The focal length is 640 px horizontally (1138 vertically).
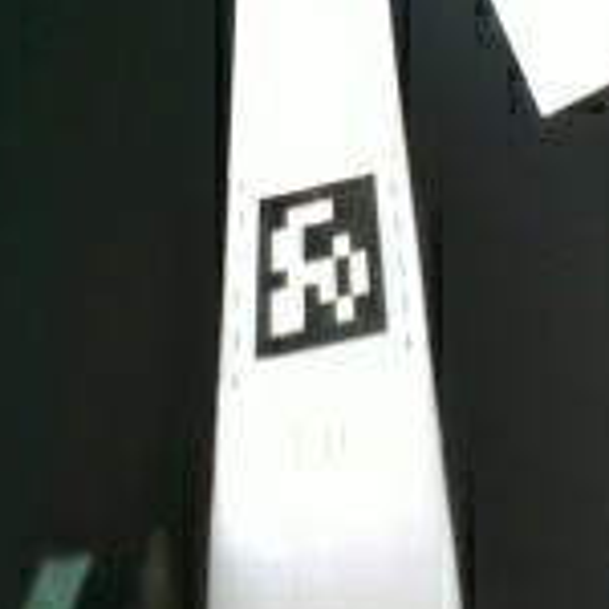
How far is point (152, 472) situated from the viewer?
0.417ft

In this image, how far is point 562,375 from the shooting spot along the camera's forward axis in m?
0.119

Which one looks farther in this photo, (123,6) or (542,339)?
(123,6)

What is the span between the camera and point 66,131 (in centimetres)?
17.4

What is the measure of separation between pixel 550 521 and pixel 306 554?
0.166 ft

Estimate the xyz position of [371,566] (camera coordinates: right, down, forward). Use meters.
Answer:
(0.008, 0.018, 0.078)

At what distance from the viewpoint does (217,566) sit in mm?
82

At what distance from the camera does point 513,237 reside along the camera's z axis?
0.440ft

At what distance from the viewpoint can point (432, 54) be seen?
162mm

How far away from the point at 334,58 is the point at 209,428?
48mm

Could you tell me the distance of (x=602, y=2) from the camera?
0.519 ft

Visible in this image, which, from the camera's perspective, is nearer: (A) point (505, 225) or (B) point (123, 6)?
(A) point (505, 225)

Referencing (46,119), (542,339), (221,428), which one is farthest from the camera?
(46,119)

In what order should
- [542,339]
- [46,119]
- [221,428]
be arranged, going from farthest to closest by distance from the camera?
[46,119]
[542,339]
[221,428]

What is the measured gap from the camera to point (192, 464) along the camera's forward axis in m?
0.126

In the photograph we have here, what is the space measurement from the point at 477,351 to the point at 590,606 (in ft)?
0.112

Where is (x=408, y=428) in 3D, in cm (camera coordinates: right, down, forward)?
(1.4, 0.9, 8.5)

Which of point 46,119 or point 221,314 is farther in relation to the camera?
point 46,119

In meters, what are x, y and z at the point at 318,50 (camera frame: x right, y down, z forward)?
(0.003, -0.027, 0.121)

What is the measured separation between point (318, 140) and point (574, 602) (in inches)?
2.39

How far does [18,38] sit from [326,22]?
0.115 meters

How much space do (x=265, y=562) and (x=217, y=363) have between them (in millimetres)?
56

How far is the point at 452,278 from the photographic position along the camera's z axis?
0.435 ft
